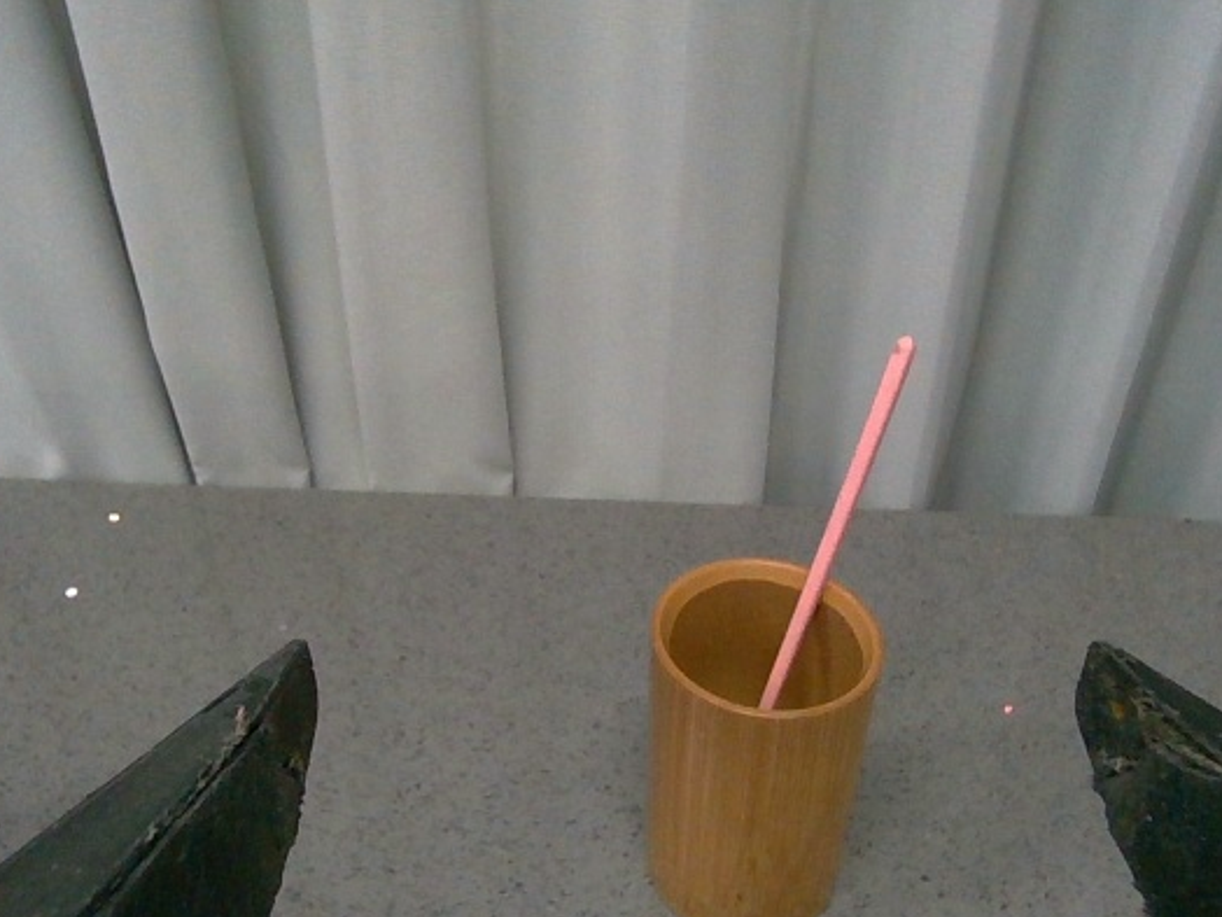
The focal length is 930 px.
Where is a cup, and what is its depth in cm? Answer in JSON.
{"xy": [754, 785], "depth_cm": 31.3}
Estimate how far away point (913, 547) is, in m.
0.586
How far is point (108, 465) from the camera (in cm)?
64.5
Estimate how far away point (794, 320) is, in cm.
60.1
